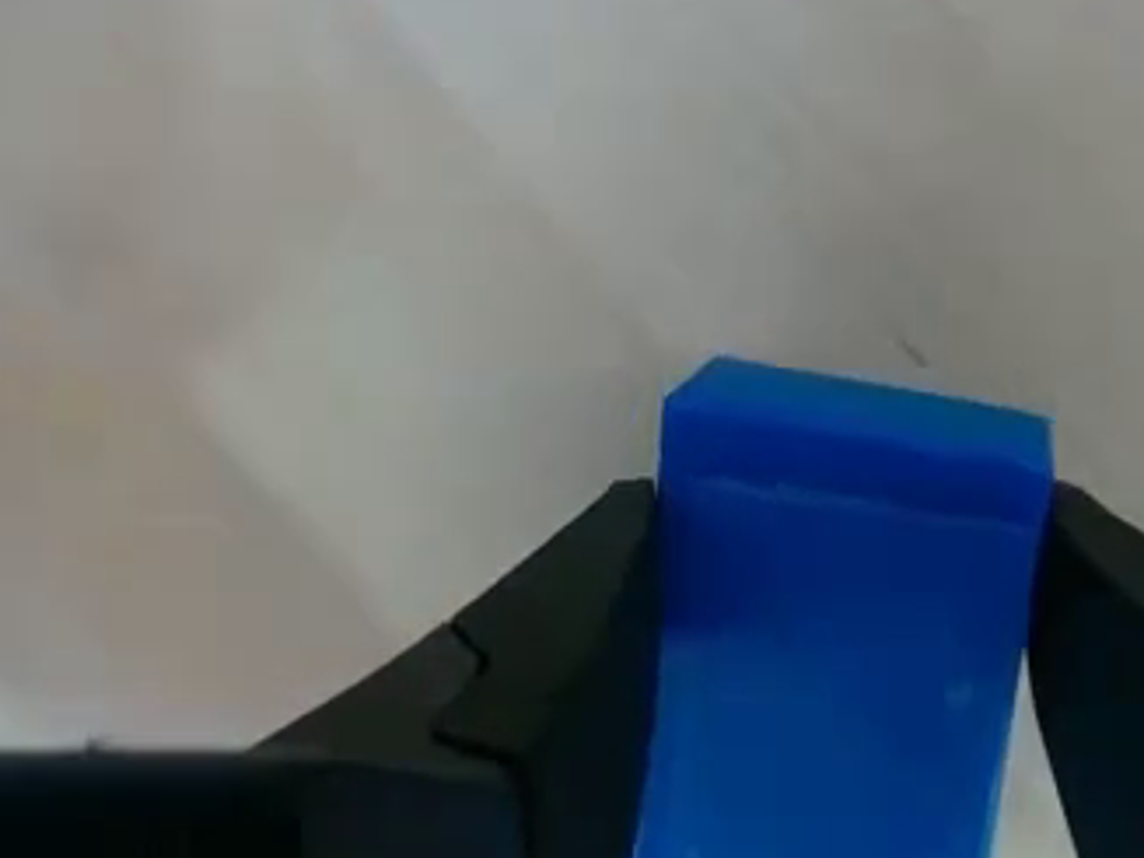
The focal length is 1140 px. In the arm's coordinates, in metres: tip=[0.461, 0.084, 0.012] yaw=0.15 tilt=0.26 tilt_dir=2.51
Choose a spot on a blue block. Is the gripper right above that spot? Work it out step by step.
Blue block: at (851, 611)
Going straight down, the gripper lands at: (835, 534)
Error right in the picture ≈ 0.003 m
Error up in the picture ≈ -0.003 m
Picture right, in the arm's axes = (cos(yaw), sin(yaw)) = (cos(0.15), sin(0.15)) = (0.989, 0.149)
Picture up, in the arm's axes = (-sin(yaw), cos(yaw)) = (-0.149, 0.989)
Move = error right × picture right + error up × picture up = 0.003 × (0.989, 0.149) + (-0.003) × (-0.149, 0.989) = (0.003, -0.003) m
Target = tip + move = (0.461, 0.084) + (0.003, -0.003) = (0.464, 0.081) m
Distance to move = √(0.003² + (-0.003)²) = 0.004 m
Lined up (within 0.02 m)? 0.004 < 0.02, so yes
